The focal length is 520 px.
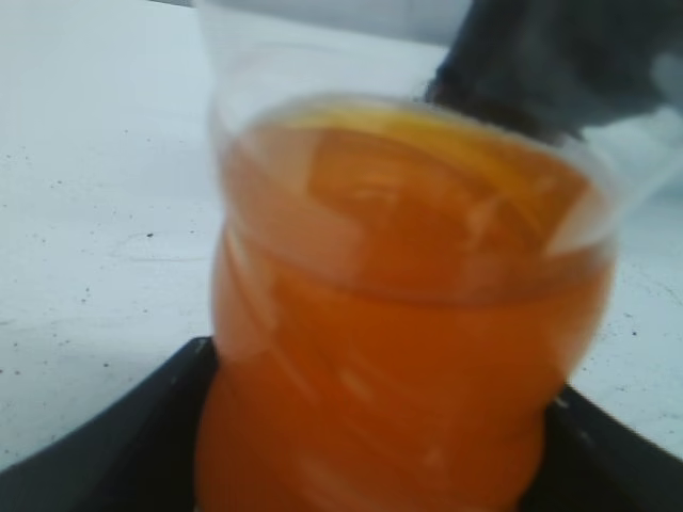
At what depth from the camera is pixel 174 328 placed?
152 mm

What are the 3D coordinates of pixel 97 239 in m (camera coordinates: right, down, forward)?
(-0.083, 0.000, 0.180)

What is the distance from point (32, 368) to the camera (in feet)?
0.439

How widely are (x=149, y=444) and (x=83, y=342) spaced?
7.4cm

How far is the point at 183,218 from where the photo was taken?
0.197m

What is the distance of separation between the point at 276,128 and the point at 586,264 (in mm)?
157

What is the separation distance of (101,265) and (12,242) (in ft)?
0.104

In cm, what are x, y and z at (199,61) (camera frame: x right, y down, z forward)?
(-9.4, -11.7, 34.9)

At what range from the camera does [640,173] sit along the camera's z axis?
0.294 metres

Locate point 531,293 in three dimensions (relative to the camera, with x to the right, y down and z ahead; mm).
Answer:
(69, 20, 191)

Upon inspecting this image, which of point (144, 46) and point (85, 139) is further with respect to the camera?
point (144, 46)

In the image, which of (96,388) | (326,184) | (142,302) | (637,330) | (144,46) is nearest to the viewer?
(96,388)

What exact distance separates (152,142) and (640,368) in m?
0.216

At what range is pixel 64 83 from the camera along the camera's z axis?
29.0cm

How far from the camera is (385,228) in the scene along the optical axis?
0.210 meters

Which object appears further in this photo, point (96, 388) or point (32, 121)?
point (32, 121)

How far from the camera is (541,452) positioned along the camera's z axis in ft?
0.304

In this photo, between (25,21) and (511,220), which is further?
(25,21)

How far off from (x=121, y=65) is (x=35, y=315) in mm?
222

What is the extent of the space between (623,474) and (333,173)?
18.3 centimetres

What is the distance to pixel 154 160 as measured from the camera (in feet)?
0.756

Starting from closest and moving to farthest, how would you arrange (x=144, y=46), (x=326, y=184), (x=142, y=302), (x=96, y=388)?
(x=96, y=388) → (x=142, y=302) → (x=326, y=184) → (x=144, y=46)

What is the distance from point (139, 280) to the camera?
0.166 metres
